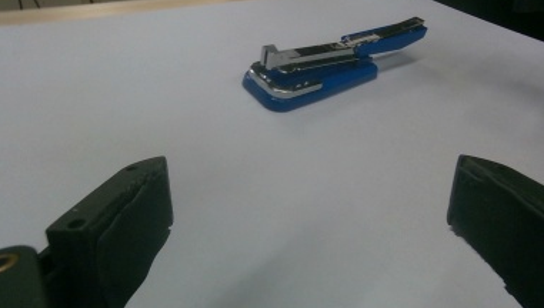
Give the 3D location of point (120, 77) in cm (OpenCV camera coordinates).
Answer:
(-12.6, -6.4, 25.8)

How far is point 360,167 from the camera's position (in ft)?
0.703

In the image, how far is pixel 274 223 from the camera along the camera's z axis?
174mm

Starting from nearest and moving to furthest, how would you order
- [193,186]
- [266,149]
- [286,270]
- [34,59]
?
[286,270], [193,186], [266,149], [34,59]

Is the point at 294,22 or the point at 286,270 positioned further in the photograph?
the point at 294,22

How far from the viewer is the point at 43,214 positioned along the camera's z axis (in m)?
0.162

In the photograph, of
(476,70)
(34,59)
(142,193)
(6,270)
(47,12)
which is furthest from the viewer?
(47,12)

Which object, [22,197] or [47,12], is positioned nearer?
[22,197]

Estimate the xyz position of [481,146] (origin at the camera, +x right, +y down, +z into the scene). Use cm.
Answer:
(17.2, -0.6, 25.0)

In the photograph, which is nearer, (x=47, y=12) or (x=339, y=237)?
(x=339, y=237)

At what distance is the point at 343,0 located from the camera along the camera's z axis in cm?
47.4

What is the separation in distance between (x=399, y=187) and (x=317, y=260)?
8.2 centimetres

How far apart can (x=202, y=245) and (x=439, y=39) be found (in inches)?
16.18

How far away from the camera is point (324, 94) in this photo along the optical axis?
268 millimetres

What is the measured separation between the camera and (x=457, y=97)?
0.302 metres

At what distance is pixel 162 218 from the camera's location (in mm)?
85

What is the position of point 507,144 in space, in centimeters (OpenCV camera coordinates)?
(19.8, -0.8, 25.5)

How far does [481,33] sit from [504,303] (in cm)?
43.1

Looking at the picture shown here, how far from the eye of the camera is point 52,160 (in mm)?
188

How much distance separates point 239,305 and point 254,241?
3.3 cm

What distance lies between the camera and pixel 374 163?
219 mm

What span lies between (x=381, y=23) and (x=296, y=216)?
0.355m

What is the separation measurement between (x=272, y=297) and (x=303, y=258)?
0.026 metres
